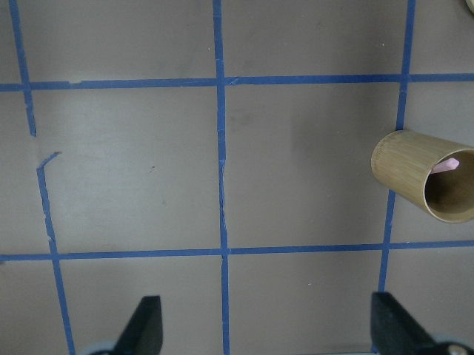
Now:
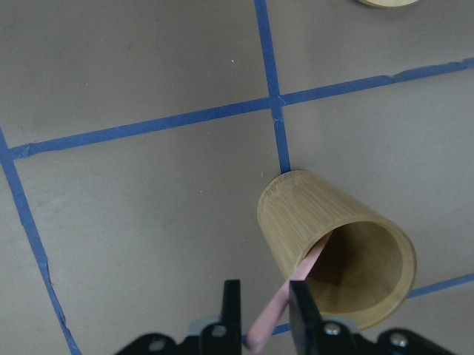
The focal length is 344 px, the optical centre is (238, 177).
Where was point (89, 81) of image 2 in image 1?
[287, 42]
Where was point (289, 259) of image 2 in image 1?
[414, 169]
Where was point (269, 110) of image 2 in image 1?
[399, 83]
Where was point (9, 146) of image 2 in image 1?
[225, 76]
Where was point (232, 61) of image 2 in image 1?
[382, 44]
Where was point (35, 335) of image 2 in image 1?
[201, 210]
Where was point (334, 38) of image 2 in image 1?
[455, 41]
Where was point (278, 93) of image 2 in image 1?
[408, 72]
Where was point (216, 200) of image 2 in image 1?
[346, 140]
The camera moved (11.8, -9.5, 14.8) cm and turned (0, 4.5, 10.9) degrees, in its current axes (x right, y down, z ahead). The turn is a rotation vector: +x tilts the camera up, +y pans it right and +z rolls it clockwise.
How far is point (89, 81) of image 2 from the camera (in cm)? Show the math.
Match in image 1: (287, 42)
Lens distortion: small
With the camera's turn undone = (287, 42) rotated by (0, -4.5, -10.9) degrees = (234, 38)
Shift in x = 234 - 89 = 145 px
Pixels from centre = 234 - 238 = -4 px
Depth = (focal length · move right - pixels from centre · move ahead) / shift = (344 · 11.8 - (-4) · 14.8) / 145 = (4059.2 - (-59.2)) / 145 = 4118.4 / 145 = 28.4 cm
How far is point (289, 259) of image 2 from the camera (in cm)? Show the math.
Match in image 1: (414, 169)
Lens distortion: small
With the camera's turn undone = (414, 169) rotated by (0, -4.5, -10.9) degrees = (377, 140)
Shift in y = 140 - 259 = -119 px
Pixels from centre = 140 - 177 = -37 px
Depth = (focal length · move down - pixels from centre · move ahead) / shift = (344 · (-9.5) - (-37) · 14.8) / (-119) = (-3268 - (-547.6)) / (-119) = -2720.4 / (-119) = 22.9 cm
